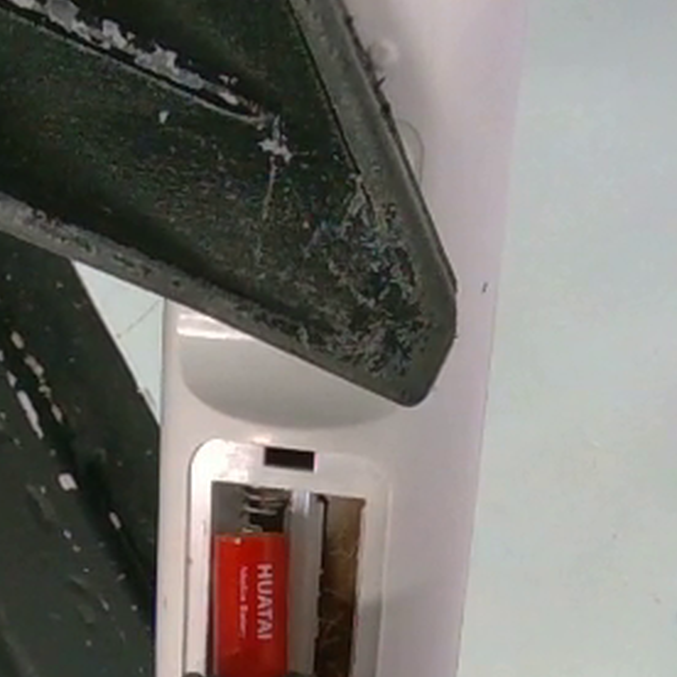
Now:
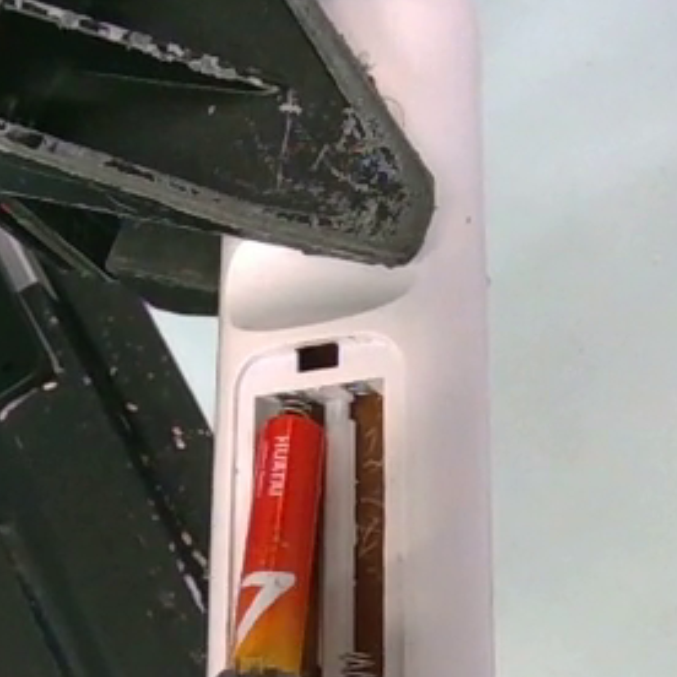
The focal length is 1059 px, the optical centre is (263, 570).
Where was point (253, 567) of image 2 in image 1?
moved
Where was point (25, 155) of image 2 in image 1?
moved
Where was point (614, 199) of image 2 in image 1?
out of view
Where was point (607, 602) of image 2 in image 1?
[506, 437]
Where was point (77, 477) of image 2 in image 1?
out of view
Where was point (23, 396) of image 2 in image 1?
out of view
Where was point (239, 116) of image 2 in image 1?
moved
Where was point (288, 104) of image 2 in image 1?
moved
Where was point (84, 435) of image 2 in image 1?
out of view
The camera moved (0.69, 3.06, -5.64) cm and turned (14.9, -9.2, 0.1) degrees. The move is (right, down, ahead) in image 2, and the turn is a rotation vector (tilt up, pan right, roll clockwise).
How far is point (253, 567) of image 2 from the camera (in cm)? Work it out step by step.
In image 1: it moved, so can't triangulate
Depth by eye ≈ 15.4 cm
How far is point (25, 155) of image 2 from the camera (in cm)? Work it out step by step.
In image 1: it moved, so can't triangulate
Depth by eye ≈ 16.4 cm
